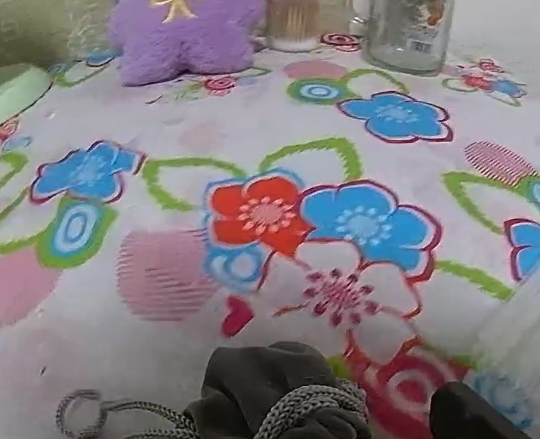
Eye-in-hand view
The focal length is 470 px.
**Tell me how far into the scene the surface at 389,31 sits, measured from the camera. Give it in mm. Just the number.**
399

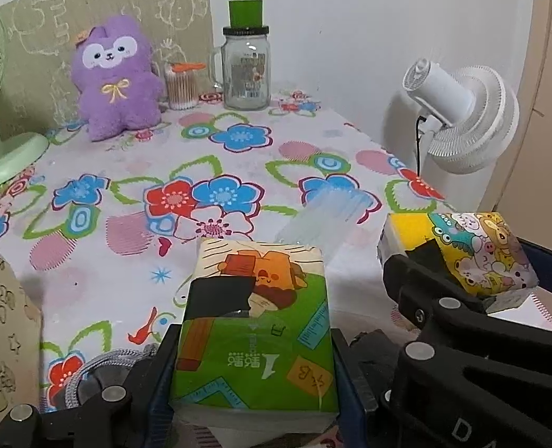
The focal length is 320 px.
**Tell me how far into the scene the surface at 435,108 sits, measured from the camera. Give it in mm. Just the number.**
626

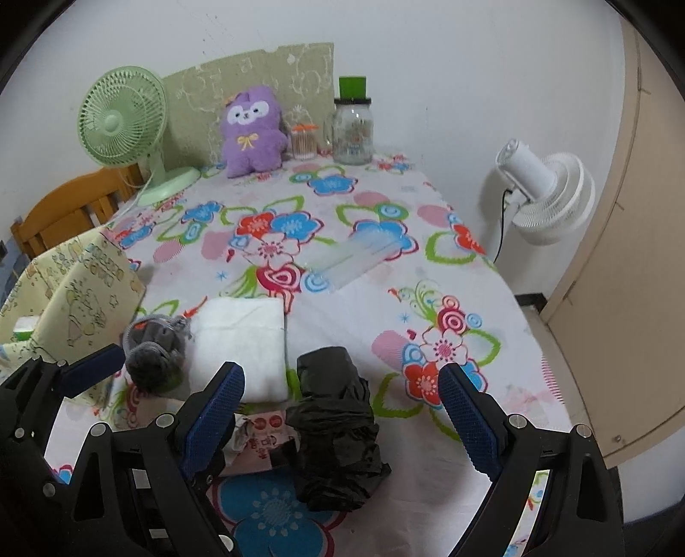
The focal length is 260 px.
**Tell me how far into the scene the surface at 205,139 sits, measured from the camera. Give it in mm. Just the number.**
520

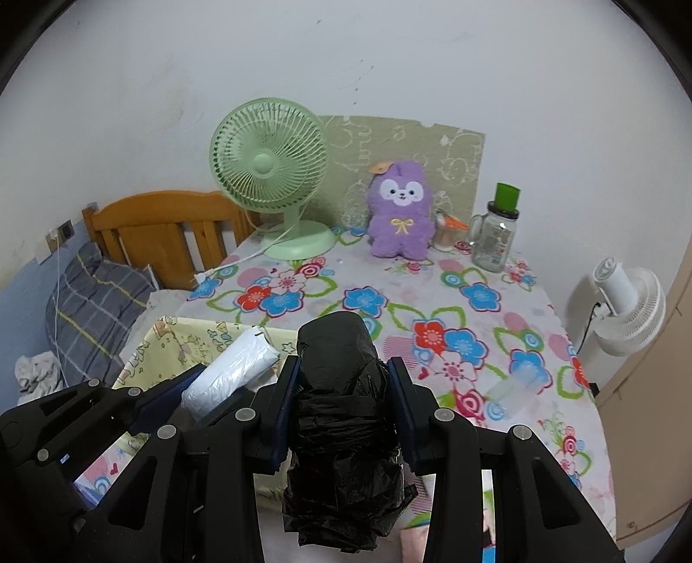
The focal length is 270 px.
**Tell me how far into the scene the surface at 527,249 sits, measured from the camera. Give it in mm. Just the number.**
600

